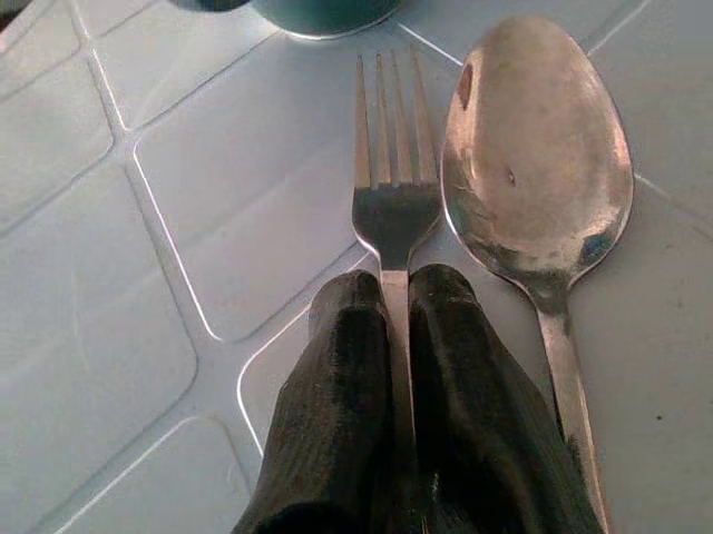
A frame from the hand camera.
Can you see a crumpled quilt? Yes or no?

No

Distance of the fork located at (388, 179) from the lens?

The depth at the fork located at (388, 179) is 11.9 centimetres.

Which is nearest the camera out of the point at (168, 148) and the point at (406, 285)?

Checking the point at (168, 148) against the point at (406, 285), the one with less depth is the point at (406, 285).

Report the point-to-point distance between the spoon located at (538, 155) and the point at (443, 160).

As the crow flies, the spoon located at (538, 155) to the point at (443, 160) is 2.3 centimetres.

